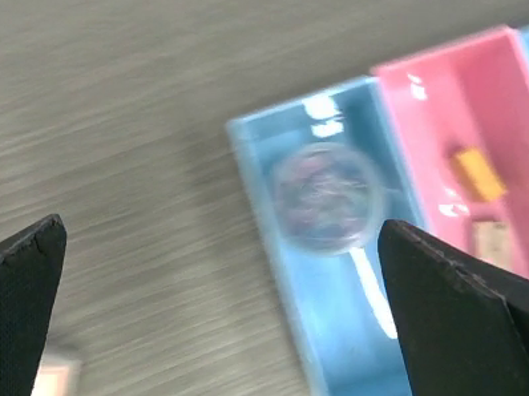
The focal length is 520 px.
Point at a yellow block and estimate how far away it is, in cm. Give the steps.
Location: (481, 178)
Edge pixels: (462, 151), (494, 199)
Apparent span = √((494 − 462)² + (199 − 151)²) = 58 px
Real span ≈ 3.3 cm
Depth = focal length × real span ÷ apparent span = 520 × 3.3 ÷ 58 = 29.6 cm
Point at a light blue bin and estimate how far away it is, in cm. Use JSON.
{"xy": [354, 368], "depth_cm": 30.9}
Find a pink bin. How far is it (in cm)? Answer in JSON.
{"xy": [464, 95], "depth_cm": 32.5}
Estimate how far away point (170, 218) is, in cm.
32.4
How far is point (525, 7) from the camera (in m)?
0.339
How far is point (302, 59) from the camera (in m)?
0.336
